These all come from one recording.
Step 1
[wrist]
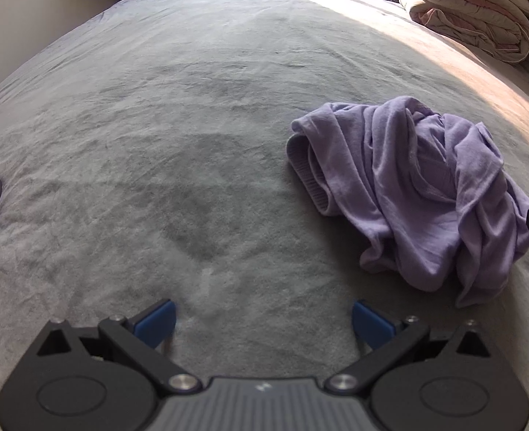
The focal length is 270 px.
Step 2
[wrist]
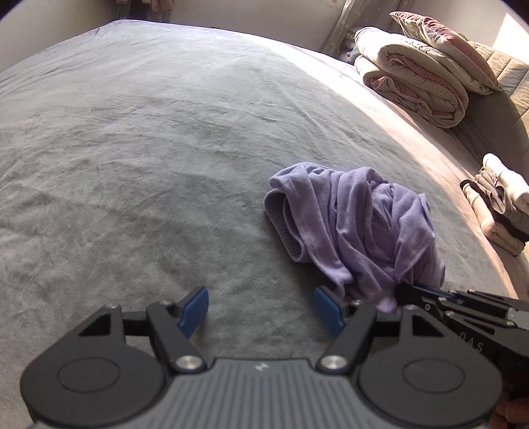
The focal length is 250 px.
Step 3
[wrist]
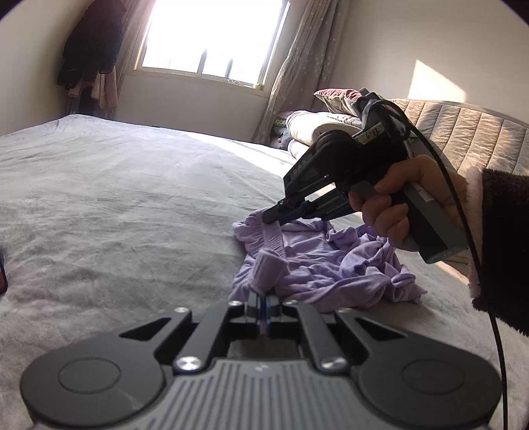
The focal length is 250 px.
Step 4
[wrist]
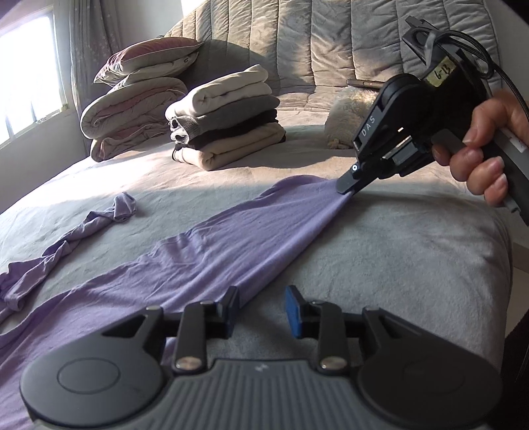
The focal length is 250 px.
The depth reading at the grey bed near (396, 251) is 172 millimetres.
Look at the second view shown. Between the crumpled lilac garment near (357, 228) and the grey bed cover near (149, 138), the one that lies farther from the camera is the grey bed cover.
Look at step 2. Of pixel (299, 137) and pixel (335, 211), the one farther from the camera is pixel (299, 137).
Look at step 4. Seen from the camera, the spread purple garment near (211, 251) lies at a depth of 204 millimetres.
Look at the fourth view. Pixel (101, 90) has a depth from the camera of 1667 millimetres.
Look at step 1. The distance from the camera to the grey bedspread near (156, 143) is 229 millimetres.
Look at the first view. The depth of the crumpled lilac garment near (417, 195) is 163 millimetres.
